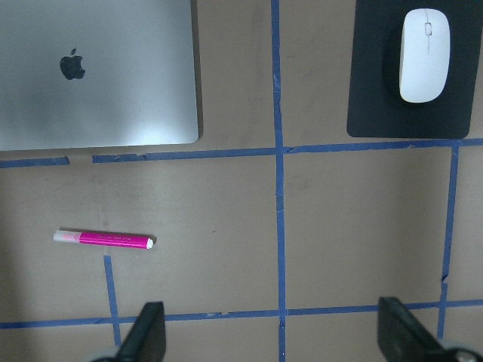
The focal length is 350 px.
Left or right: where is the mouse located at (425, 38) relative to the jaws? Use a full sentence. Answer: Relative to the end effector, the mouse located at (425, 38) falls on the right.
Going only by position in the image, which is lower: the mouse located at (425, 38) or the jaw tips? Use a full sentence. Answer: The jaw tips are lower in the image.
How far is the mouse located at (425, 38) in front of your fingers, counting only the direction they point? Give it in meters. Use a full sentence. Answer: The forward distance from the fingertips along the approach axis to the mouse located at (425, 38) is 0.286 m.
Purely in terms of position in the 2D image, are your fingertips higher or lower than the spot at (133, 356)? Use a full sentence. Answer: In the 2D image, the fingertips appear higher than the spot at (133, 356).
